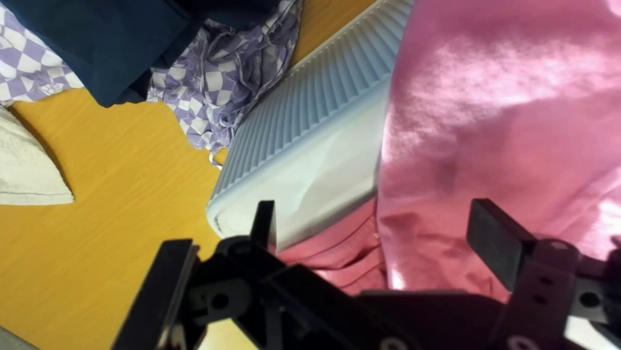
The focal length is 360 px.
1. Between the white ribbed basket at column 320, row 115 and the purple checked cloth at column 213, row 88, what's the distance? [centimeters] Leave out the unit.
14.5
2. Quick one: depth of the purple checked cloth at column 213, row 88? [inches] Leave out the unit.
11.8
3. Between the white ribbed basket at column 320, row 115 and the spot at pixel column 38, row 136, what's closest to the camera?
white ribbed basket at column 320, row 115
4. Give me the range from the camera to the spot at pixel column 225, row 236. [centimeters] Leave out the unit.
21.9
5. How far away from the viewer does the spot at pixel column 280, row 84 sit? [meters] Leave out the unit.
0.316
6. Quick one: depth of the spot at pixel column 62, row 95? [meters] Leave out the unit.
0.348
